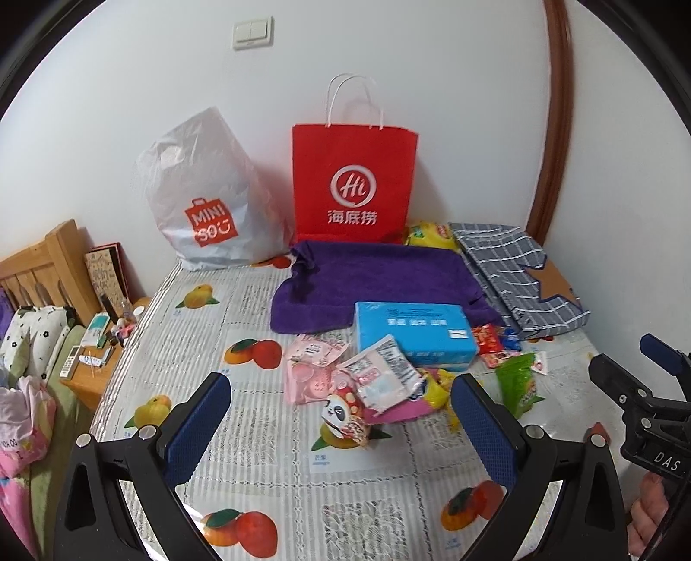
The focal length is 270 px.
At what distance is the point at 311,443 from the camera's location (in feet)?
0.84

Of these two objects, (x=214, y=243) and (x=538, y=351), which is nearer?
(x=538, y=351)

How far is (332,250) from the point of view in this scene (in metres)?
0.54

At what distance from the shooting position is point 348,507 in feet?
0.66

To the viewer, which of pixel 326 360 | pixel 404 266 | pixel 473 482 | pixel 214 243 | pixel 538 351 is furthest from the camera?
pixel 404 266

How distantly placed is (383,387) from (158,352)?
33.7 centimetres

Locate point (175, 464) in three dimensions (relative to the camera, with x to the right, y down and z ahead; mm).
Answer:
(-50, 50, 57)

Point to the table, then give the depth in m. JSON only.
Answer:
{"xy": [268, 465], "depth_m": 0.232}

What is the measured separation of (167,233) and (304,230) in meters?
0.29

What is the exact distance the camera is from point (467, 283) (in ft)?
1.50

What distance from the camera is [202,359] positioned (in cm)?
33.6

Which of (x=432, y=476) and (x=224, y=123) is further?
(x=224, y=123)

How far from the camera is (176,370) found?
31.5 centimetres

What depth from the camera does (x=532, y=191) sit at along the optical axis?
599 millimetres

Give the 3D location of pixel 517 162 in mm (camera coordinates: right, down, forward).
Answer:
(492, -383, 547)

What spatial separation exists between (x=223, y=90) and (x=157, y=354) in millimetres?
552

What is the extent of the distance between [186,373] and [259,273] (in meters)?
0.25

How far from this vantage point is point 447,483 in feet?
0.72
